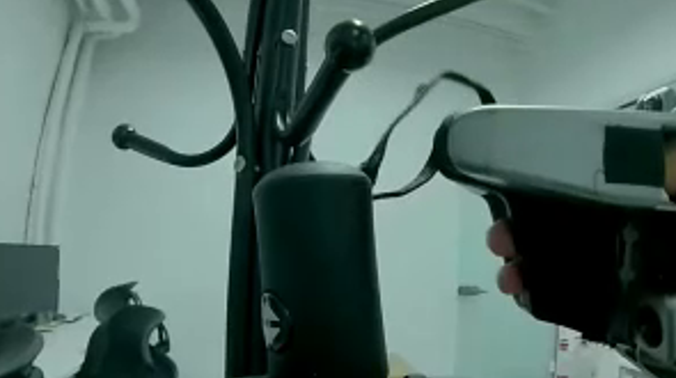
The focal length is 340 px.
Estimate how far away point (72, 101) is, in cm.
204.0
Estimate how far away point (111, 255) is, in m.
2.135
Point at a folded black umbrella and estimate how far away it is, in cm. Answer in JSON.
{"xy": [321, 315], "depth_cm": 8.7}
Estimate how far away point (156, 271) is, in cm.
219.6
